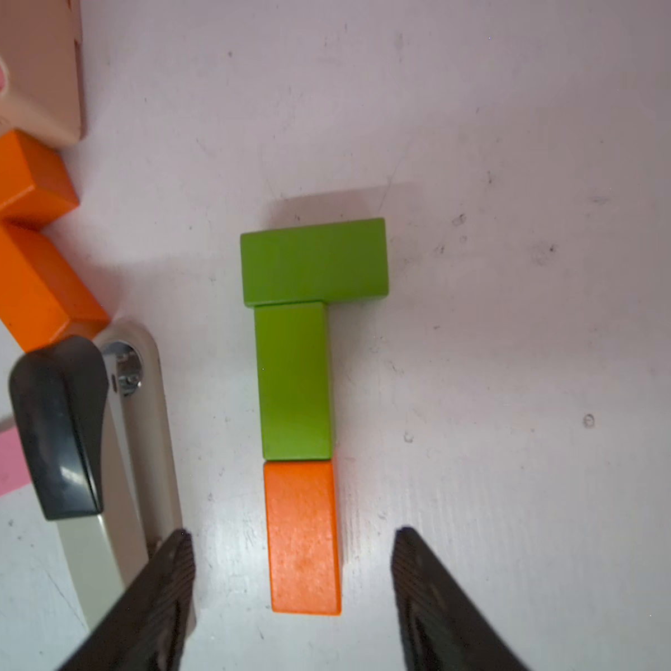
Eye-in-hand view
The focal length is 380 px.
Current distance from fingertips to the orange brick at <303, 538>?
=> 67 mm
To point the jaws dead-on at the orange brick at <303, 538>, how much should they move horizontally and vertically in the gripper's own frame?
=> right by 1 mm, down by 52 mm
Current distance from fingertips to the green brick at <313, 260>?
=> 100 mm
